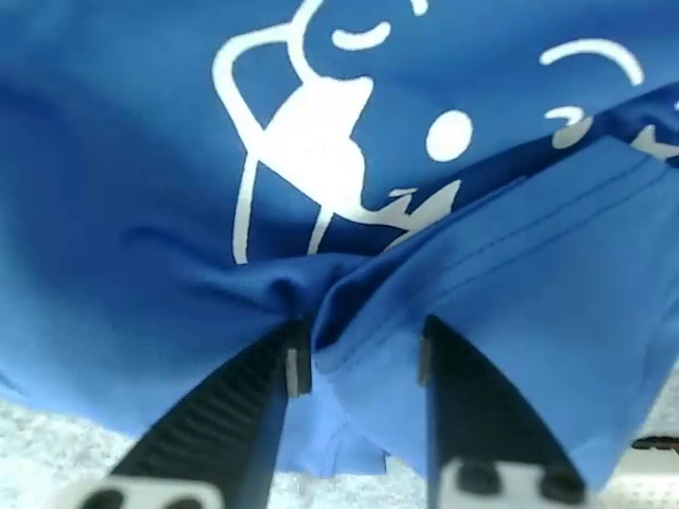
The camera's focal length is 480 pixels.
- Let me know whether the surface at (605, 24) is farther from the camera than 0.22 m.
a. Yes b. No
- b
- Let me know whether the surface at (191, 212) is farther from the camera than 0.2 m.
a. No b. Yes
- a
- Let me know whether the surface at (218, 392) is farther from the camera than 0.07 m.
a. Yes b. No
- a
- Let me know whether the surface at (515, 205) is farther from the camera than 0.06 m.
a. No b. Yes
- b
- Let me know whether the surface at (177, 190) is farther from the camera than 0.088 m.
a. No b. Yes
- b
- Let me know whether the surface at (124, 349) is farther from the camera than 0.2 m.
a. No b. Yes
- a
